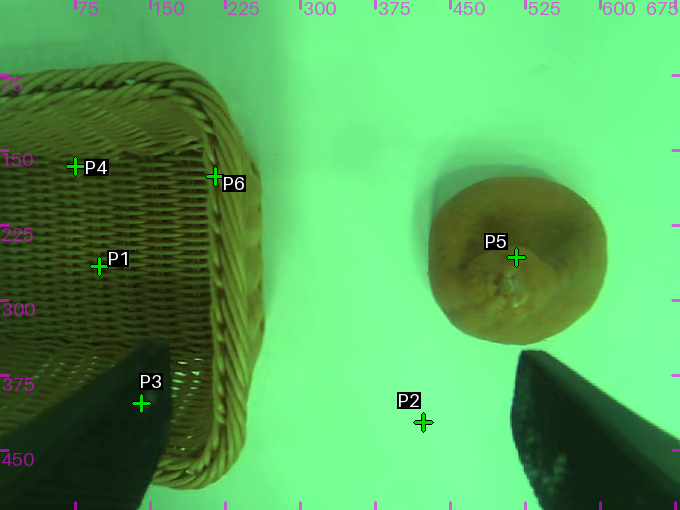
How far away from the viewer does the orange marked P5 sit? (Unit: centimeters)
22.9
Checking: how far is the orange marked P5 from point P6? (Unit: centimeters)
13.0
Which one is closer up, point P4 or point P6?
point P6
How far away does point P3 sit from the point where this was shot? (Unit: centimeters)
10.4
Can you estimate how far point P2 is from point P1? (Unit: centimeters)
22.0
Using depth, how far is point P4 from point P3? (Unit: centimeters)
28.0
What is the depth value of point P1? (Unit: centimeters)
34.5
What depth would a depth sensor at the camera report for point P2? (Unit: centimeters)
31.3
